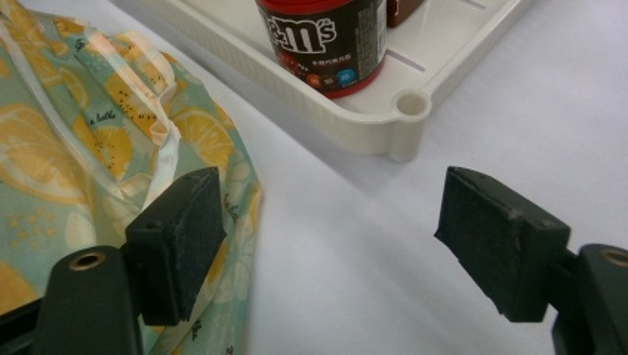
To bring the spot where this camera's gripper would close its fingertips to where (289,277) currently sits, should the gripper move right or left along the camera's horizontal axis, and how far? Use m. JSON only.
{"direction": "left", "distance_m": 0.020}

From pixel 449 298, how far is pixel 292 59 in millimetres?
135

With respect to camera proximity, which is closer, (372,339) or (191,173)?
(191,173)

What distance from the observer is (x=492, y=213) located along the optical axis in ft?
0.25

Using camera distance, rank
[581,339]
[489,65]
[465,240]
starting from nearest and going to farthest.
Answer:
[581,339] → [465,240] → [489,65]

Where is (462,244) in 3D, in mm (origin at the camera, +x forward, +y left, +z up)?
(89, -41, -19)

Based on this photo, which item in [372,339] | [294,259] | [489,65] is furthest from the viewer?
[489,65]

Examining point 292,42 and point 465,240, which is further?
point 292,42

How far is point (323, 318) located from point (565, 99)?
0.17 metres

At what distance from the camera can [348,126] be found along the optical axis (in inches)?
5.74

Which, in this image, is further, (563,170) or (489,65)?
(489,65)

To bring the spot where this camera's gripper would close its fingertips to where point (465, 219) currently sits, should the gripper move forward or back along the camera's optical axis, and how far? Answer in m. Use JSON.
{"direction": "back", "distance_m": 0.025}

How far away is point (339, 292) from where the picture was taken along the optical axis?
0.14 metres

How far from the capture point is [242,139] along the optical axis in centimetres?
19.1

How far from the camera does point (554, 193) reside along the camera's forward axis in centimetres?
14.8

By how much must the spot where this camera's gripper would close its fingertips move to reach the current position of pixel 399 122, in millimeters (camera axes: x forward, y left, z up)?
(24, -27, 30)

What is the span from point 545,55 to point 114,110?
0.25m

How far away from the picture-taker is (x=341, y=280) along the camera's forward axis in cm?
14.6

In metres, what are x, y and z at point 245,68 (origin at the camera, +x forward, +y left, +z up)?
(0.191, 0.041, 0.065)

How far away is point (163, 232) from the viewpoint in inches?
2.53

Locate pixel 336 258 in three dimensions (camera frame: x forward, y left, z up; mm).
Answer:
(151, -11, -38)

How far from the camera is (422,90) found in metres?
0.14

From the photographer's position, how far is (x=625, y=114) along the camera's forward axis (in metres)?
0.16

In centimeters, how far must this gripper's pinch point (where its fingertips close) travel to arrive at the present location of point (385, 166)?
6.4

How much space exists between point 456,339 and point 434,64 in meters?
0.14

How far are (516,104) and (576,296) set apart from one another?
0.14 meters
